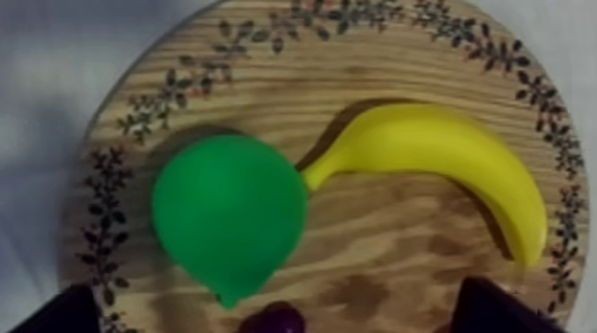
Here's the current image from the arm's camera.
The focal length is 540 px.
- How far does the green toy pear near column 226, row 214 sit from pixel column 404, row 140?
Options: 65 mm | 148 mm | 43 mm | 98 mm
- 98 mm
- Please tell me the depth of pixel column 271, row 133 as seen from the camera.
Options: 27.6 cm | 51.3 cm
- 27.6 cm
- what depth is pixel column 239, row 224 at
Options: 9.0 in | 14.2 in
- 9.0 in
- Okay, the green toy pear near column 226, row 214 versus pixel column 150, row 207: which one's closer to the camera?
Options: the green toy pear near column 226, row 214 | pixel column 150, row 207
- the green toy pear near column 226, row 214
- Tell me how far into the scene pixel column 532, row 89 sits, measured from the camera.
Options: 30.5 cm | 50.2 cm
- 30.5 cm
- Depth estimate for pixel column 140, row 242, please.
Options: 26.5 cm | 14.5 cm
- 26.5 cm
